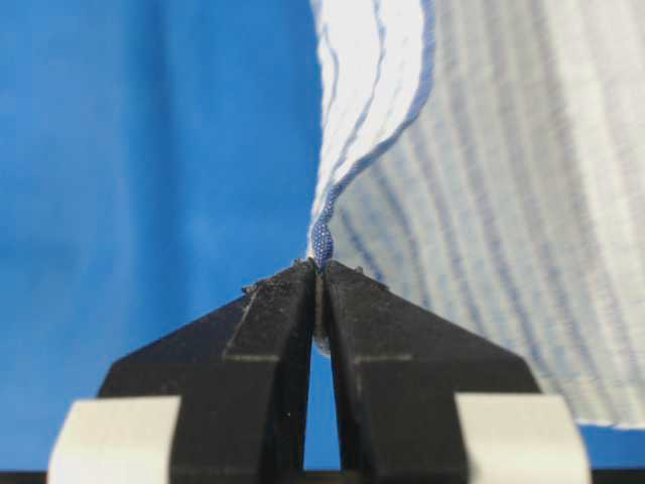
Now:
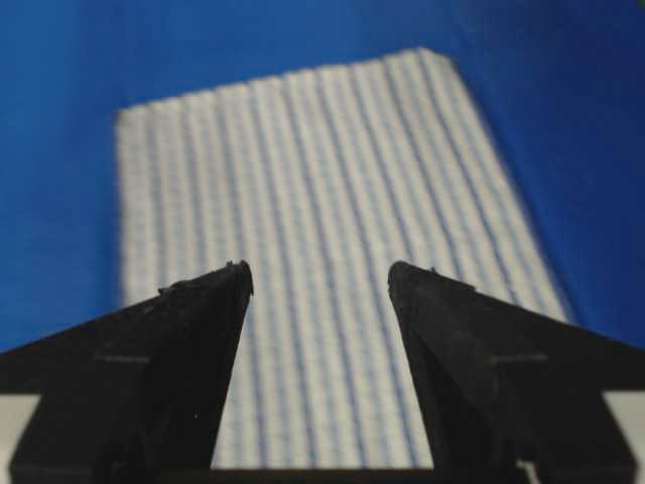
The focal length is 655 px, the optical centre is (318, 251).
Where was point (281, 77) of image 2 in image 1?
out of view
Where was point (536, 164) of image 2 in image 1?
out of view
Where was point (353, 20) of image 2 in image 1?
out of view
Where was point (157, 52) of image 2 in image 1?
out of view
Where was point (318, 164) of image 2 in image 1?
out of view
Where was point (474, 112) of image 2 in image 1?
out of view
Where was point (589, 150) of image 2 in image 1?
out of view
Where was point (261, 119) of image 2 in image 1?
out of view
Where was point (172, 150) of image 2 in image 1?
out of view
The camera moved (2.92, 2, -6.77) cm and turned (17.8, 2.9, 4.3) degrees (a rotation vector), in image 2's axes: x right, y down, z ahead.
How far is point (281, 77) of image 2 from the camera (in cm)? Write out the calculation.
Match in image 1: out of view, so can't triangulate
Depth: about 52.2 cm
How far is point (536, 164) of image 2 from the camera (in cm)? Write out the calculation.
Match in image 1: out of view, so can't triangulate
Depth: about 45.5 cm
